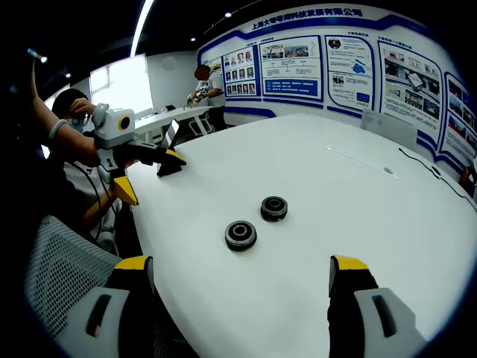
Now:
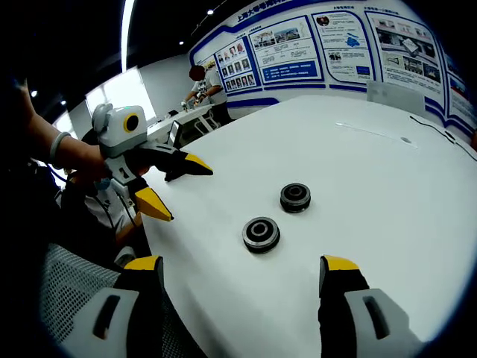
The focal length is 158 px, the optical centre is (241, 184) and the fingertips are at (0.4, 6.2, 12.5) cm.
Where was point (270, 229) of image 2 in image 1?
[249, 231]
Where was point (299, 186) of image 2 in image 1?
[278, 200]
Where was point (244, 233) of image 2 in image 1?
[227, 232]
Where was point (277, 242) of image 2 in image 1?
[254, 243]
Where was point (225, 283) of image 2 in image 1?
[205, 273]
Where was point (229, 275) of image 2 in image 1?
[209, 266]
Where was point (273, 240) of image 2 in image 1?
[250, 240]
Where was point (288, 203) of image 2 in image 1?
[267, 212]
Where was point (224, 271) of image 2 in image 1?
[205, 262]
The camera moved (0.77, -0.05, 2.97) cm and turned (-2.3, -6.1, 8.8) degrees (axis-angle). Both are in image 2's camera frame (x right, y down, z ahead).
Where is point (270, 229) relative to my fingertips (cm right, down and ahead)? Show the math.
Match in image 1: (249, 231)
Lens distortion: small
Without the rotation = (249, 231) rotated by (2.3, 6.1, -8.8) degrees = (272, 222)
Shift in y = 222 - 229 = -7 px, too small to triangulate
Depth by eye ≈ 16.9 cm
Right of the camera ≈ 3.2 cm
Down from the camera ≈ 5.0 cm
Offset = (right, down, depth) - fingertips = (3.2, 5.0, 16.9) - (0.4, 6.2, 12.5) = (2.8, -1.2, 4.4) cm
Between the fingers? no
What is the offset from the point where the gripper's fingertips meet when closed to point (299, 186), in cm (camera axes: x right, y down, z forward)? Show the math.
Match in image 1: (278, 200)
Lens distortion: small
Without the rotation = (278, 200) rotated by (2.3, 6.1, -8.8) degrees = (298, 187)
Shift in x = 298 - 299 = -1 px, too small to triangulate
Depth by eye ≈ 21.1 cm
Right of the camera ≈ 8.1 cm
Down from the camera ≈ 0.4 cm
Offset = (right, down, depth) - fingertips = (8.1, 0.4, 21.1) - (0.4, 6.2, 12.5) = (7.7, -5.8, 8.6) cm
Between the fingers? no
